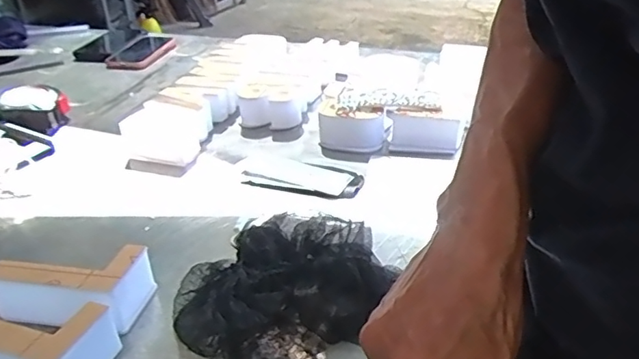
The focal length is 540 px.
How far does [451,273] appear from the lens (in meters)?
0.275

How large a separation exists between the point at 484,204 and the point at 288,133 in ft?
1.533

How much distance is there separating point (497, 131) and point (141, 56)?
859 millimetres

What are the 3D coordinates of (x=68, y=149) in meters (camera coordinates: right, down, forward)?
(-0.318, -0.038, 0.702)

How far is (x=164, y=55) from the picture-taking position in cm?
102.1

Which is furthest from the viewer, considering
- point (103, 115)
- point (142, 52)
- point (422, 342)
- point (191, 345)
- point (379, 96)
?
point (142, 52)

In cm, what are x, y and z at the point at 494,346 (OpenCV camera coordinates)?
(8.8, 8.4, 26.7)

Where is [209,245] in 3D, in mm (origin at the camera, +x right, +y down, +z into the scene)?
(-109, 66, 541)

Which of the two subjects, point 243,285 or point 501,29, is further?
point 243,285

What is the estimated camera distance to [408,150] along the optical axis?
2.202ft

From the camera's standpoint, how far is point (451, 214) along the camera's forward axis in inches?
11.93

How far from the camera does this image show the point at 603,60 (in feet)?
0.798

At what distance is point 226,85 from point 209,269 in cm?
37.2

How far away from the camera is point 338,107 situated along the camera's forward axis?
0.686 m

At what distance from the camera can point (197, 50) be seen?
1.067 meters

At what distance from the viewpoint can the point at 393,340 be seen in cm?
27.4

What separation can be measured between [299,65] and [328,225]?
1.391 feet

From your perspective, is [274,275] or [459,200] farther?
[274,275]

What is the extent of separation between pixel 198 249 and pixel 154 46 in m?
0.644

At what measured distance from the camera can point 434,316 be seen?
0.269m

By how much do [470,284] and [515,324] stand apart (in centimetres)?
3.2

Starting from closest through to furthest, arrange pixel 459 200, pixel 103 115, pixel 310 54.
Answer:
pixel 459 200 → pixel 103 115 → pixel 310 54
